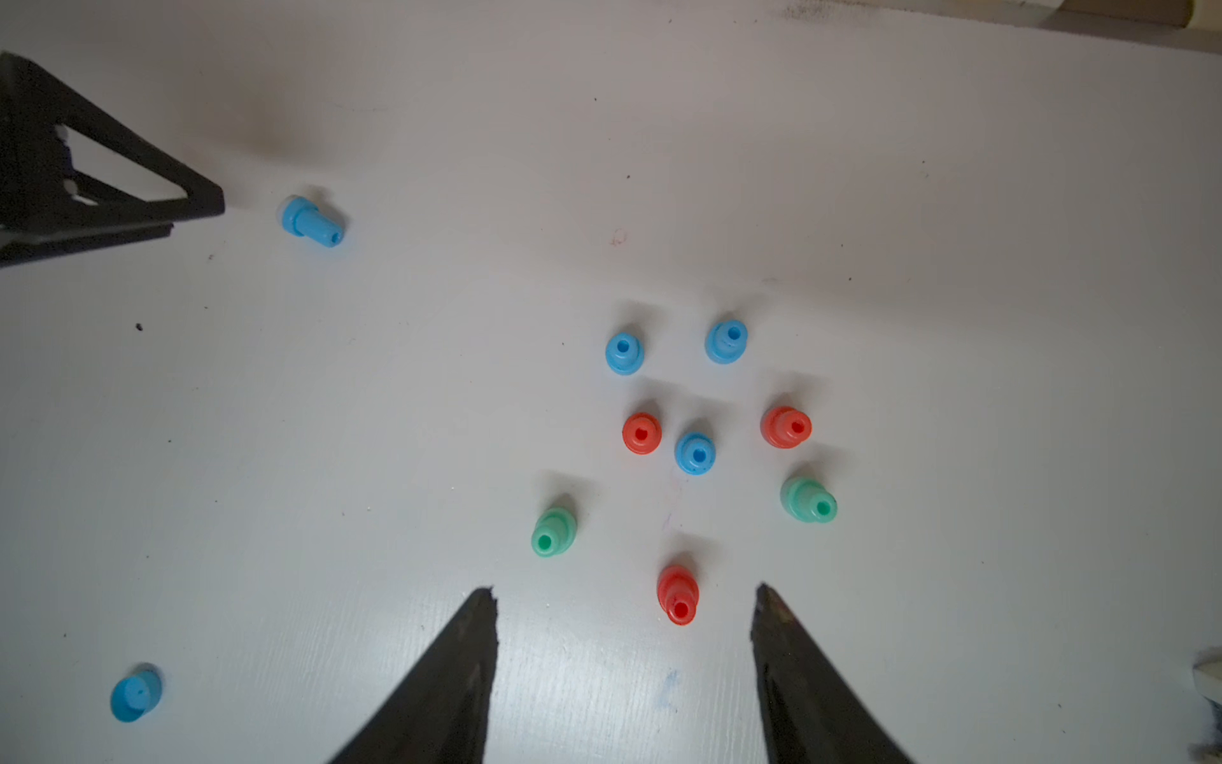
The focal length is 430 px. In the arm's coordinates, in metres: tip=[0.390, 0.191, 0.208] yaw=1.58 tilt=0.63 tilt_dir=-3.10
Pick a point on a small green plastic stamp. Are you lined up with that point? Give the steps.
Small green plastic stamp: pixel (554, 537)
Where the gripper would land, going straight down: (629, 506)
Offset right in the image ≈ -0.045 m
Offset up in the image ≈ -0.013 m
Image right, in the arm's axes = (cos(yaw), sin(yaw)) = (cos(1.58), sin(1.58)) = (-0.009, 1.000)
Image up, in the arm's axes = (-sin(yaw), cos(yaw)) = (-1.000, -0.009)
Move = offset right × image right + offset up × image up = -0.045 × (-0.009, 1.000) + (-0.013) × (-1.000, -0.009) = (0.013, -0.045) m
Goal = tip + move = (0.390, 0.191) + (0.013, -0.045) = (0.403, 0.146) m
Distance to move = √(0.013² + (-0.045)²) = 0.047 m
Lined up (within 0.02 m)? 0.047 ≥ 0.02, so no
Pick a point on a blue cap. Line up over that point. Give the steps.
Blue cap: pixel (727, 338)
Where the gripper would land, going straight down: (629, 506)
Offset right in the image ≈ 0.060 m
Offset up in the image ≈ 0.099 m
Image right, in the arm's axes = (cos(yaw), sin(yaw)) = (cos(1.58), sin(1.58)) = (-0.009, 1.000)
Image up, in the arm's axes = (-sin(yaw), cos(yaw)) = (-1.000, -0.009)
Move = offset right × image right + offset up × image up = 0.060 × (-0.009, 1.000) + 0.099 × (-1.000, -0.009) = (-0.100, 0.059) m
Goal = tip + move = (0.390, 0.191) + (-0.100, 0.059) = (0.290, 0.250) m
Distance to move = √((-0.100)² + 0.059²) = 0.116 m
Already lined up (within 0.02 m)? 0.116 ≥ 0.02, so no
